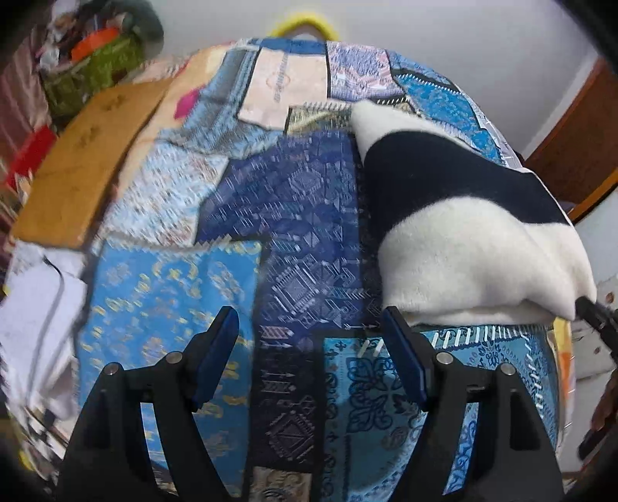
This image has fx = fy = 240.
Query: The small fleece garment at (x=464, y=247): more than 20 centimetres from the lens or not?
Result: no
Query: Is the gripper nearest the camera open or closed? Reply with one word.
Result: Open
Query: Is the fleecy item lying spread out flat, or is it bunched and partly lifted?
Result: Bunched and partly lifted
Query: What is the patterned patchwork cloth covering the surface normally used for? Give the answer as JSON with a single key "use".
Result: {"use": "covering a bed"}
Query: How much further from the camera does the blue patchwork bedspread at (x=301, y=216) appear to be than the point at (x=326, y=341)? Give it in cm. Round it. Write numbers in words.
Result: six centimetres
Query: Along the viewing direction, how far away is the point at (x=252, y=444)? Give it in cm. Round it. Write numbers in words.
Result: eleven centimetres
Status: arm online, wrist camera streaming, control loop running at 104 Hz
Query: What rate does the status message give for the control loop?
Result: 104 Hz
